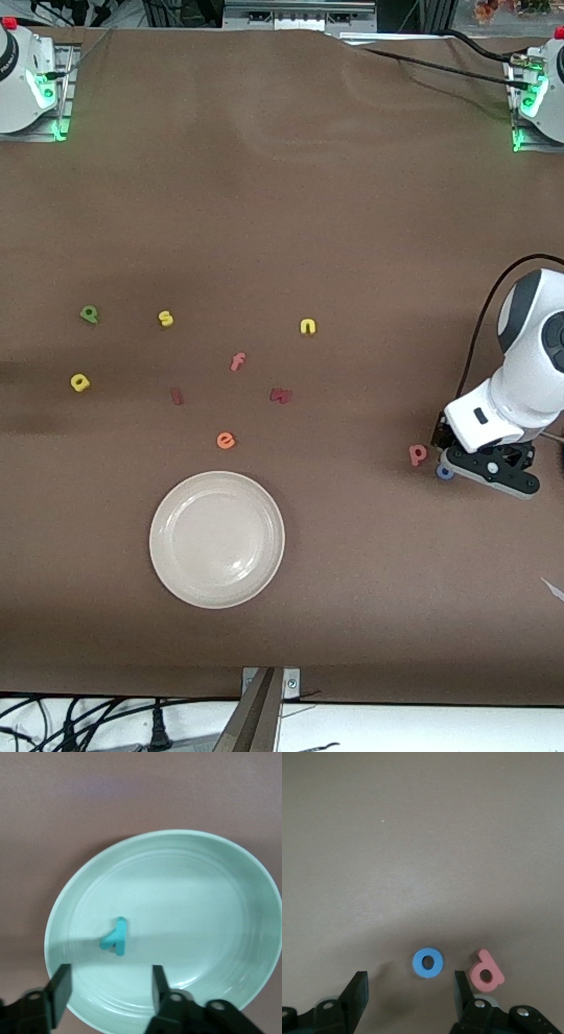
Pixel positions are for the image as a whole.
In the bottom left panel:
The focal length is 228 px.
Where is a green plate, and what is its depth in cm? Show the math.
Position in the image: (220, 887)
Opposite edges: (44, 957), (281, 900)
Apparent size = √((281 − 44)² + (957 − 900)²) = 244 px
Actual size ≈ 19.3 cm
Distance = focal length × actual size / apparent size = 228 × 19.3 / 244 = 18.0 cm
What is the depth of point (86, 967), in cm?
20.6
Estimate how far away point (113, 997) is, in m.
0.221
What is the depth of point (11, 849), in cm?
17.5
